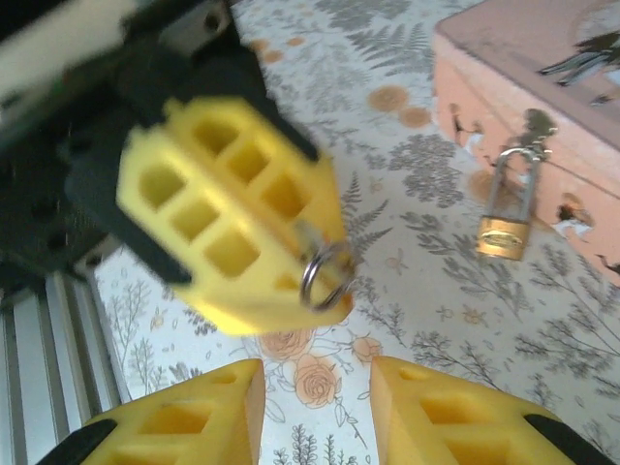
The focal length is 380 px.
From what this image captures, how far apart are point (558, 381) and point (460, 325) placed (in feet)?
0.192

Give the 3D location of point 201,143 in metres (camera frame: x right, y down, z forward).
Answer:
(-0.028, -0.022, 0.094)

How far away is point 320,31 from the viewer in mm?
480

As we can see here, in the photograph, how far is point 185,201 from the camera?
87mm

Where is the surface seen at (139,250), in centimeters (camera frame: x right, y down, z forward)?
(-3.9, 0.4, 8.4)

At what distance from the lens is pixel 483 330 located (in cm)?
23.5

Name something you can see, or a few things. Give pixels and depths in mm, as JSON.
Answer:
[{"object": "hasp", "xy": [533, 127], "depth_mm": 228}, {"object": "pink tin", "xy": [523, 87], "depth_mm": 228}, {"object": "padlock", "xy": [504, 236], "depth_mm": 247}]

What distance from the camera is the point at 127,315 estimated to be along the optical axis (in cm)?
29.6

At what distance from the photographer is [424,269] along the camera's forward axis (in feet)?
0.874

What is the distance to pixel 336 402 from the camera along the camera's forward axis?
9.00 inches

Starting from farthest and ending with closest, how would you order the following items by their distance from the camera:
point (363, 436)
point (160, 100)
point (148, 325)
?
point (148, 325) > point (363, 436) > point (160, 100)

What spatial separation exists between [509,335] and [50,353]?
33.5 centimetres

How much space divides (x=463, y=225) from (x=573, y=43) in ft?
0.445

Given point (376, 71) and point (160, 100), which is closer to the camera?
point (160, 100)

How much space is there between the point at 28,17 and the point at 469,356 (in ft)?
0.817

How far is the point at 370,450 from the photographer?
21.0 centimetres

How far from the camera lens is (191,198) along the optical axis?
0.087 metres

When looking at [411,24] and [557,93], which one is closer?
[557,93]
